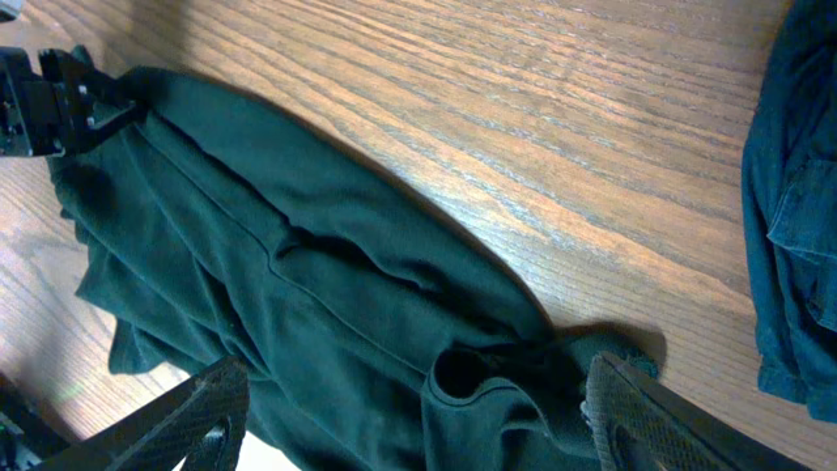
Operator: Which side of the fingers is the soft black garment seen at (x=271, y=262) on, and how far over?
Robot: My estimate is 101 mm left.
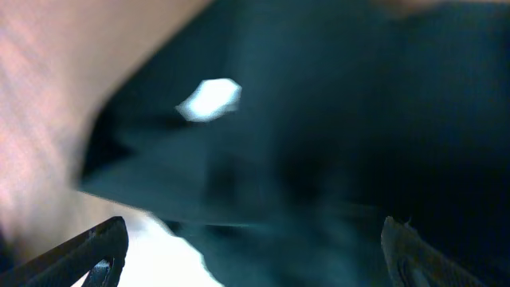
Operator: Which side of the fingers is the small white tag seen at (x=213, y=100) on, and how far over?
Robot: My estimate is 33 mm left.
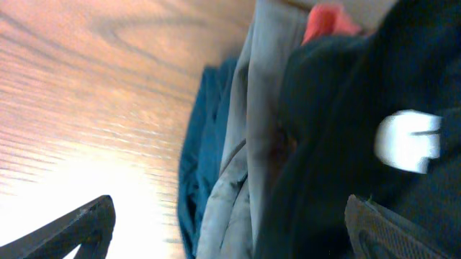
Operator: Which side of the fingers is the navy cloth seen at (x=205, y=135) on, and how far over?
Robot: My estimate is 22 mm left.
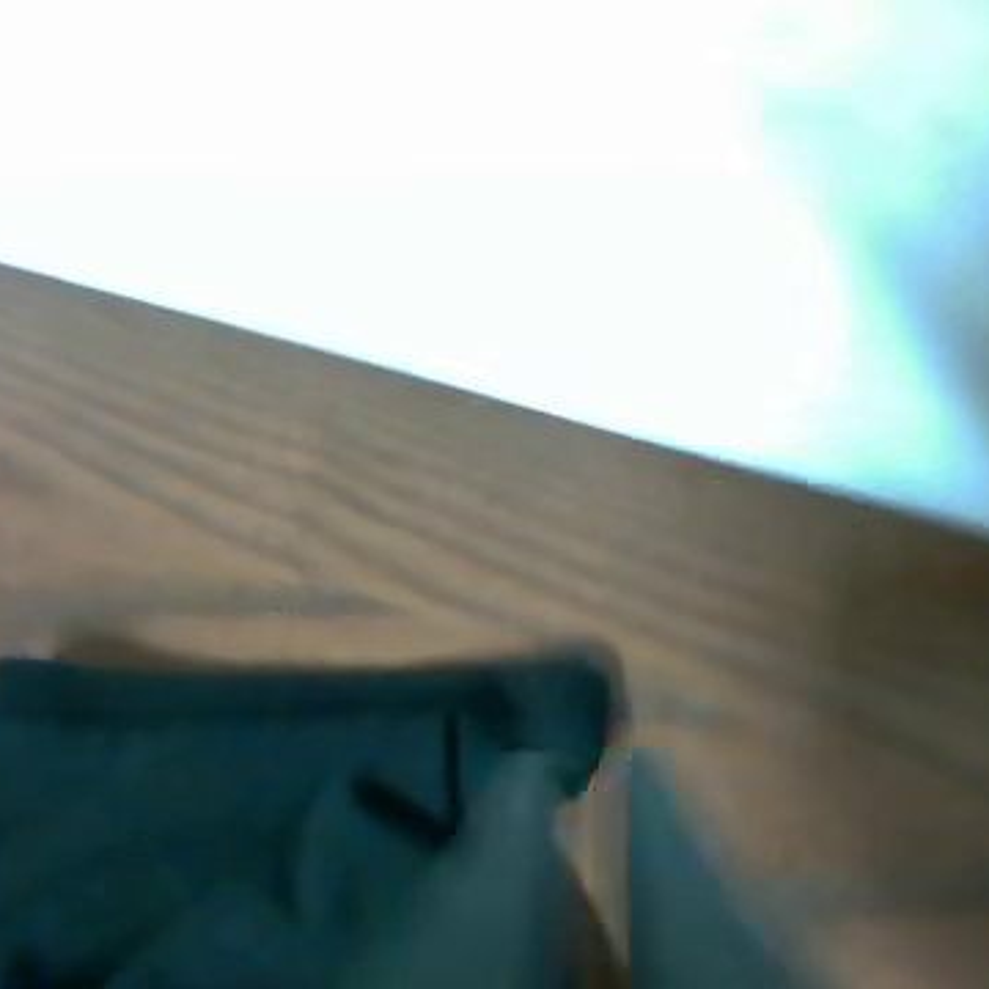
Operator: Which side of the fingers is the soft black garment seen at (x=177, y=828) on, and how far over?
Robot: My estimate is 89 mm left.
